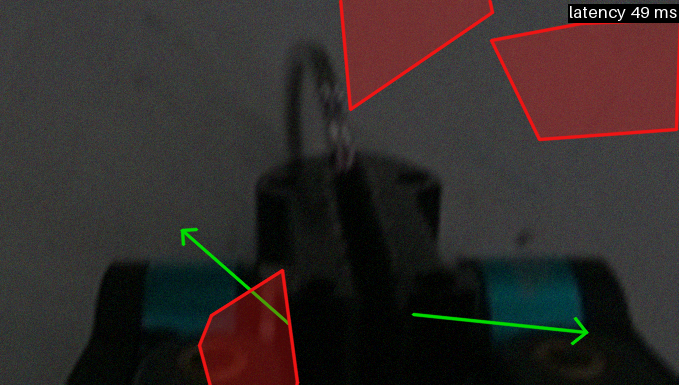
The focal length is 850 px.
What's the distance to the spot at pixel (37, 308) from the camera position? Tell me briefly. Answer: 11.1 centimetres.
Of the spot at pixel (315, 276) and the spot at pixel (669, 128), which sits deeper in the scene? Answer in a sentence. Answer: My answer is the spot at pixel (669, 128).
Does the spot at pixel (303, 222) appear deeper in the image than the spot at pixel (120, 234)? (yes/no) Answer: No
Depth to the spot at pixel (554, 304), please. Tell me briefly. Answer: Roughly 8.9 centimetres from the viewpoint.
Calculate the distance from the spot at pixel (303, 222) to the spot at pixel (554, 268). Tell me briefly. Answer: approx 2.8 centimetres
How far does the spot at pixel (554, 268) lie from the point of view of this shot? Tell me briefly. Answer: Close to 9.2 centimetres.
